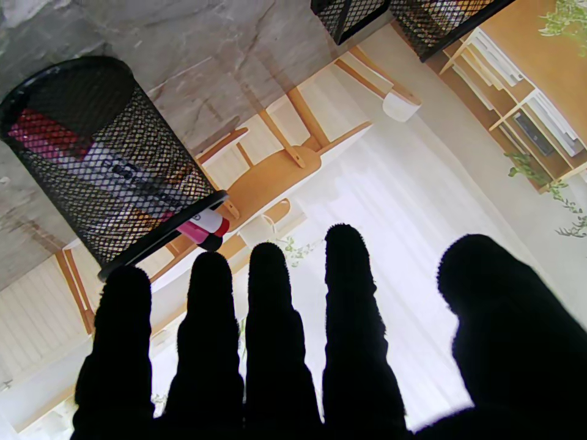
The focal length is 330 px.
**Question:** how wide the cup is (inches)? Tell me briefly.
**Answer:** Width-wise, the cup comes in at 4.0 inches.

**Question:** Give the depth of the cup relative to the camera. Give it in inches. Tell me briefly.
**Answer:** The estimated depth of the cup from the camera is 7.1 inches.

